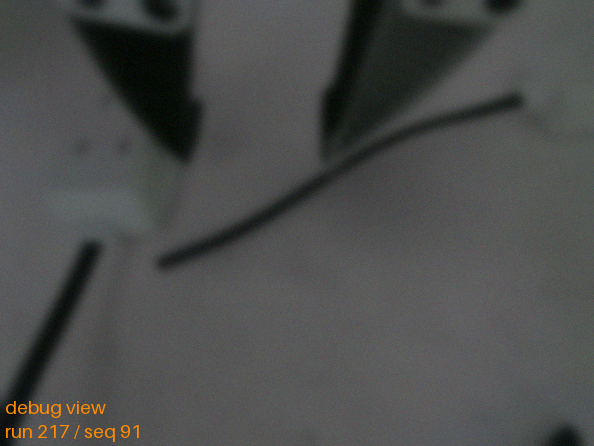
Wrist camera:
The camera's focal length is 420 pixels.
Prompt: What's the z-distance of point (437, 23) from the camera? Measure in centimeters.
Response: 8.2cm

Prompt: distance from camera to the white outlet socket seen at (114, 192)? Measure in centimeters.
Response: 11.5cm

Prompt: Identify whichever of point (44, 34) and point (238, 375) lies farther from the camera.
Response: Point (44, 34)

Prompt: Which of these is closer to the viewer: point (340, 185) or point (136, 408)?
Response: Point (136, 408)

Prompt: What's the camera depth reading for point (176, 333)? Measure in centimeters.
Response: 10.1cm

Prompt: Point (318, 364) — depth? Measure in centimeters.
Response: 9.7cm

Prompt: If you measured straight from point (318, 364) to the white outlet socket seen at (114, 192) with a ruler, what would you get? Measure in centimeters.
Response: 7.1cm

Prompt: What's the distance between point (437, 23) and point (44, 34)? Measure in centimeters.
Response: 18.7cm

